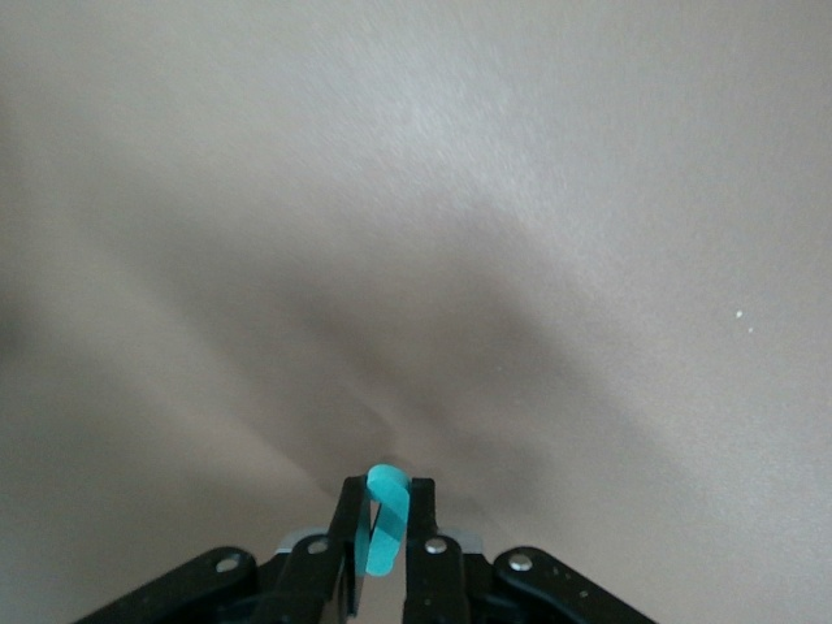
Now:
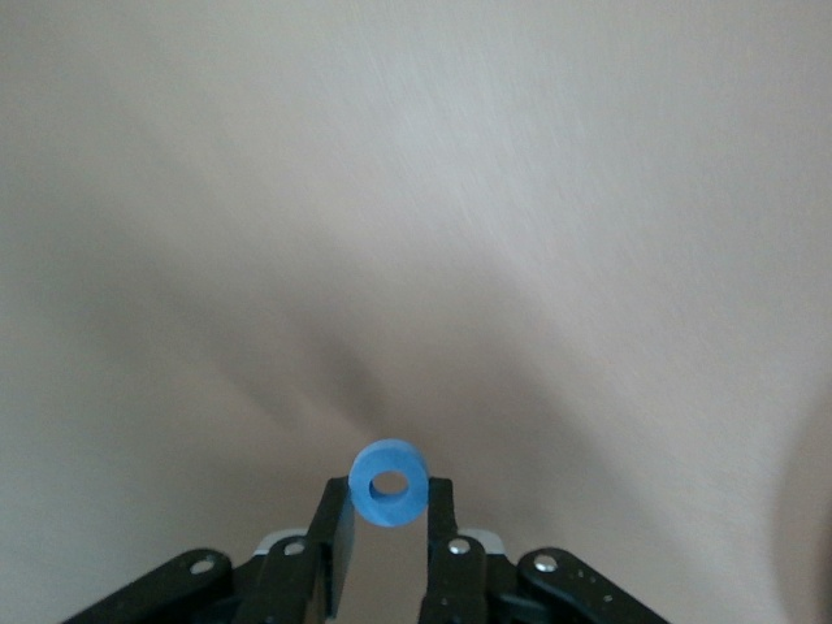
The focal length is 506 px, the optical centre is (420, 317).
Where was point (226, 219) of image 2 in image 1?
hidden
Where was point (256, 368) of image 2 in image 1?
out of view
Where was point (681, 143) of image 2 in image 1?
[767, 489]
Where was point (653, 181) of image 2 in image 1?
[737, 525]
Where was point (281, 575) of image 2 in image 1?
on the gripper
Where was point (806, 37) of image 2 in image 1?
out of view
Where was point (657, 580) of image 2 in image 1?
out of view
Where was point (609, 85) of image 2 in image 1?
[691, 438]
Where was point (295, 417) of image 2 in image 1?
out of view
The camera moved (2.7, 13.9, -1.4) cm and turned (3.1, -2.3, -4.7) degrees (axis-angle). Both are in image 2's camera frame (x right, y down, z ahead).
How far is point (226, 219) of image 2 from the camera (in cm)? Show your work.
Match in image 1: hidden, so can't triangulate
Depth by eye ≈ 19.2 cm
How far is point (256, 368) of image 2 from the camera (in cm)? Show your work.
Match in image 1: out of view, so can't triangulate
Depth by eye ≈ 19.9 cm
